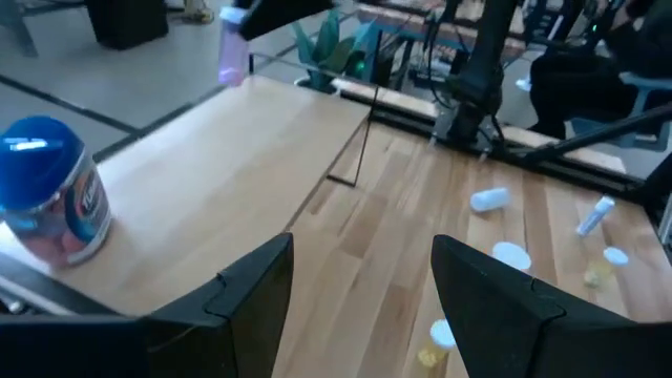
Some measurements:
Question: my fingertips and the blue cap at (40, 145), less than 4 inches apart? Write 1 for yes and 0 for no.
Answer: 0

